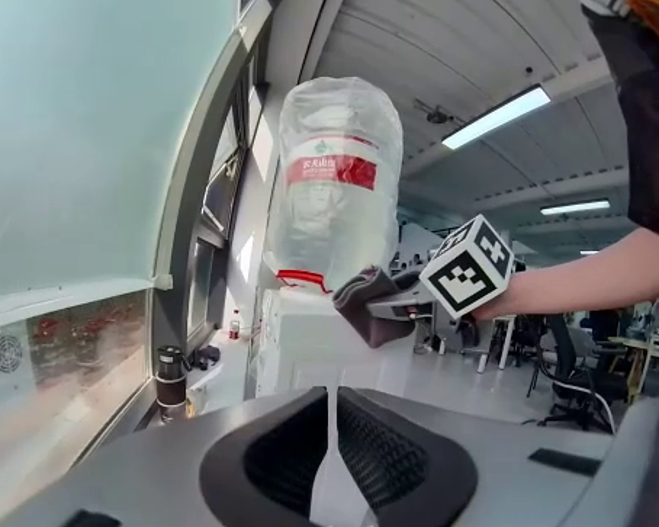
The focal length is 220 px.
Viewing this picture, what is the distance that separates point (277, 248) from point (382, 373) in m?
0.321

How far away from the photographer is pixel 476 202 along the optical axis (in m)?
3.729

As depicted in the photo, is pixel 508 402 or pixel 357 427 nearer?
pixel 357 427

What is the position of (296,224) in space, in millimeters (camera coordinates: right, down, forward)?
(-59, -72, 393)

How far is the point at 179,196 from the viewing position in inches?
26.91

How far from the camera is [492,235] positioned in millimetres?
206

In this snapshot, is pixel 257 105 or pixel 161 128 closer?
pixel 161 128

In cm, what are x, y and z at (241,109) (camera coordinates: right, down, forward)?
(-52.2, -93.4, 113.1)

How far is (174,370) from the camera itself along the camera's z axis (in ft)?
1.668

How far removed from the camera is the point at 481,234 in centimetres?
19.6

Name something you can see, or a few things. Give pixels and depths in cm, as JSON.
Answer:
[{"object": "cloth", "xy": [363, 299], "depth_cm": 31.2}, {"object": "bottle", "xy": [334, 180], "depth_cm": 38.2}]

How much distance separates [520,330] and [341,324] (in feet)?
12.322

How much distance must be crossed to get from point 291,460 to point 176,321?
2.705ft

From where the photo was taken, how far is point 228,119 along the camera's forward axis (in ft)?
3.895

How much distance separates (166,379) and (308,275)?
1.747 ft

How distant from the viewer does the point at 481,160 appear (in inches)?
101.48

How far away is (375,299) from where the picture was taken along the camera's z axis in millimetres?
311

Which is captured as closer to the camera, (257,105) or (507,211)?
(257,105)
